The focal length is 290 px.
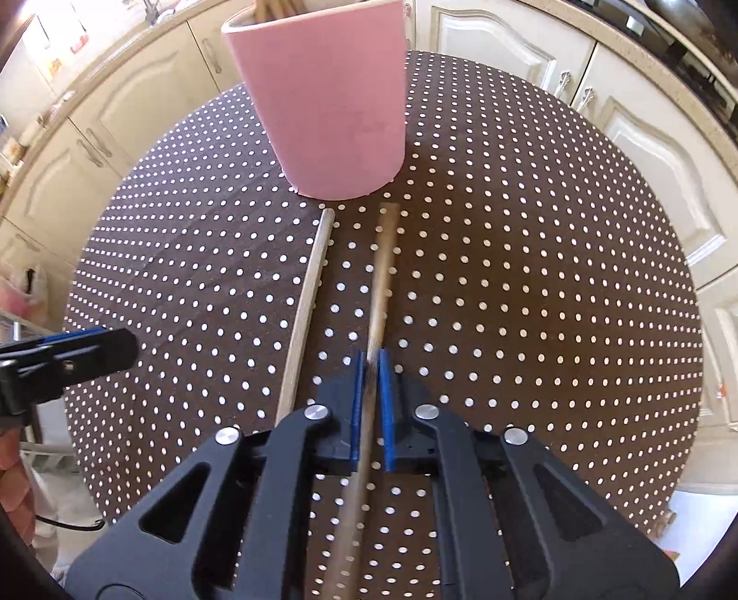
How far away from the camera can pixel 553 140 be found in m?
0.15

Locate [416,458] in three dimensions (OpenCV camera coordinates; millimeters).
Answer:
(12, 42, 67)

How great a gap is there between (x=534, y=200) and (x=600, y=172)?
0.08m

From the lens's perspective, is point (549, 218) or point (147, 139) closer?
point (549, 218)

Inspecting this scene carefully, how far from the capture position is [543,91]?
177 mm

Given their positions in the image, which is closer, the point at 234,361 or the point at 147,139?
the point at 234,361

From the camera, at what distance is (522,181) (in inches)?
5.66

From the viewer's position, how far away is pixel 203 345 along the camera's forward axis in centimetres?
12.8

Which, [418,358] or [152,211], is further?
[152,211]

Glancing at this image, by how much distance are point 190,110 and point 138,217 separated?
2.498ft

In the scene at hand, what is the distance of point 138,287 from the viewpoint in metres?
0.14

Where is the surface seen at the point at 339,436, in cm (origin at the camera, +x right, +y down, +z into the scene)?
(-0.8, 3.8, 7.4)

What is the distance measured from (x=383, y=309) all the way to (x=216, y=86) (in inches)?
36.26

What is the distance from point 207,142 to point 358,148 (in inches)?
6.01

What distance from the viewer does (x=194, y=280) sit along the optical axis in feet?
0.46

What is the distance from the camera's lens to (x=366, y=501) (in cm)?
10.2

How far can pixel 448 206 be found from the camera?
141mm

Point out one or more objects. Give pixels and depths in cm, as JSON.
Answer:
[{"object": "bench", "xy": [555, 277], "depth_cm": 12.5}, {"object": "chopstick", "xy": [384, 277], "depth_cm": 13.2}]
